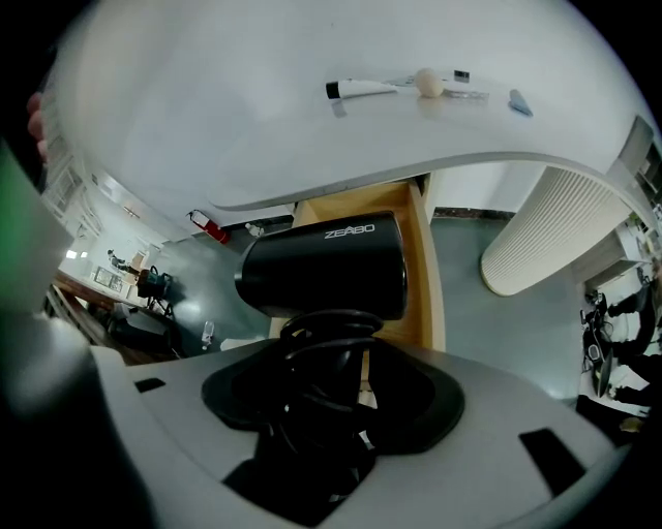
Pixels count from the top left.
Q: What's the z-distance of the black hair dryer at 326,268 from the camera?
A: 8.0 centimeters.
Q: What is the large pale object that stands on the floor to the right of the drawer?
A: It is a ribbed white table leg.
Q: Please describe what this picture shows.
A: A wide-angle view shows a black object with a coiled cord in front of an open wooden drawer, beneath a white table on which several small items rest.
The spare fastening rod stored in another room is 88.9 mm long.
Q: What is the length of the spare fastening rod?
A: The spare fastening rod is 88.9 mm long.
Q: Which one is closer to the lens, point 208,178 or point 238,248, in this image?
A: Point 208,178.
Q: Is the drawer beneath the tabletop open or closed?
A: The drawer is open.
